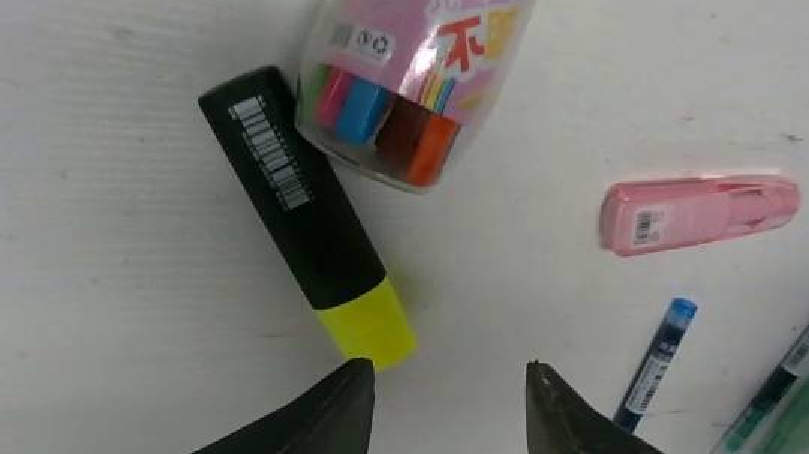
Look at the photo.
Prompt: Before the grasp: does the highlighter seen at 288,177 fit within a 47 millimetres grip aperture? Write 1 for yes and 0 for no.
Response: 1

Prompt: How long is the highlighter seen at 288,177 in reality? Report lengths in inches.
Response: Around 4.1 inches.

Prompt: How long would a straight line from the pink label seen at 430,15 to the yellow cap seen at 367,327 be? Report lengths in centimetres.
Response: Around 10.3 centimetres.

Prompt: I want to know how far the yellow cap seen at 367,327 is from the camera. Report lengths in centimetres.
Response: Around 20.1 centimetres.

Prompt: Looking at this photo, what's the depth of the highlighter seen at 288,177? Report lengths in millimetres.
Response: Around 172 millimetres.

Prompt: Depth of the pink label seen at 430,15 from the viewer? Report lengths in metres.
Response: Around 0.132 metres.

